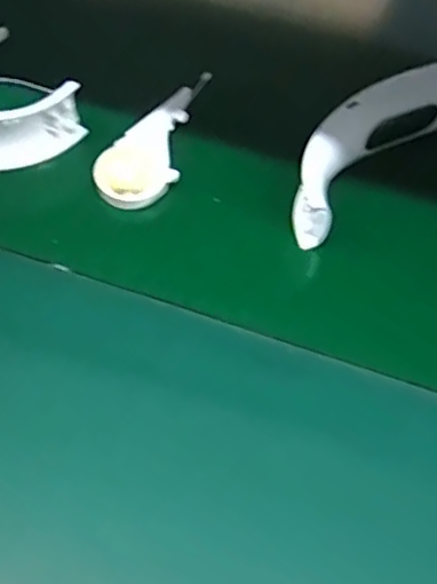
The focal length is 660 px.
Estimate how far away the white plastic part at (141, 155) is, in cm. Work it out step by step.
Opposite edges: (92, 179), (191, 93)
Physical span: about 8.6 cm
Apparent span = sqrt((191 - 92)^2 + (179 - 93)^2) = 131 px
Depth = focal length * physical span / apparent span = 660 * 8.6 / 131 = 43.3 cm
